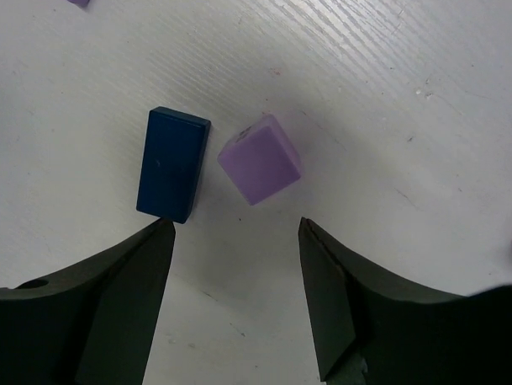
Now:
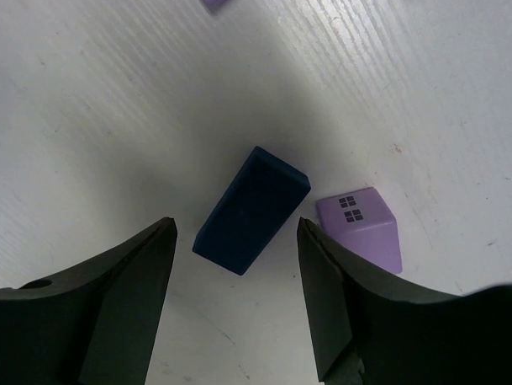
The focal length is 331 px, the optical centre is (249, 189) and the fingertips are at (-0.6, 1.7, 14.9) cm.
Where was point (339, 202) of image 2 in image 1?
[239, 135]
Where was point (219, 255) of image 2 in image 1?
[159, 208]
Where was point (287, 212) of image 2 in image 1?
[200, 155]
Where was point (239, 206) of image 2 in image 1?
[156, 159]
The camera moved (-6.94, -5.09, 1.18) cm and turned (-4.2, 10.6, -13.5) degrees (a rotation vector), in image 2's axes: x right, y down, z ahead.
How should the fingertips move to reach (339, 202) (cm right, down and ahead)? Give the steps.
Same point in image 1: (239, 135)
Lens distortion: small
Corrected for the turn = (239, 135) rotated by (4.2, -10.6, 13.5) degrees = (193, 100)
Disparity in x = 193 - 339 = -146 px
Pixels from centre = 193 - 249 = -56 px
Depth = (focal length * move right - pixels from centre * move ahead) / disparity = (331 * (-6.94) - (-56) * 1.18) / (-146) = (-2297.14 - (-66.08)) / (-146) = -2231.06 / (-146) = 15.3 cm
Right of the camera = (x - centre x) * depth / focal length = (339 - 249) * 15.3 / 331 = 4.2 cm
Down from the camera = (y - centre y) * depth / focal length = (202 - 189) * 15.3 / 331 = 0.6 cm
From the fingertips = (right, down, depth) - fingertips = (4.2, 0.6, 15.3) - (-0.6, 1.7, 14.9) = (4.8, -1.1, 0.4) cm
Between the fingers? maybe
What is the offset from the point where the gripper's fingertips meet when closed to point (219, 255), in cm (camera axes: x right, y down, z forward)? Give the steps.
Same point in image 1: (159, 208)
Lens distortion: small
Corrected for the turn = (159, 208) rotated by (4.2, -10.6, 13.5) degrees = (90, 154)
Disparity in x = 90 - 219 = -129 px
Pixels from centre = 90 - 249 = -159 px
Depth = (focal length * move right - pixels from centre * move ahead) / disparity = (331 * (-6.94) - (-159) * 1.18) / (-129) = (-2297.14 - (-187.62)) / (-129) = -2109.52 / (-129) = 16.4 cm
Right of the camera = (x - centre x) * depth / focal length = (219 - 249) * 16.4 / 331 = -1.5 cm
Down from the camera = (y - centre y) * depth / focal length = (255 - 189) * 16.4 / 331 = 3.3 cm
From the fingertips = (right, down, depth) - fingertips = (-1.5, 3.3, 16.4) - (-0.6, 1.7, 14.9) = (-0.9, 1.6, 1.5) cm
Between the fingers? no
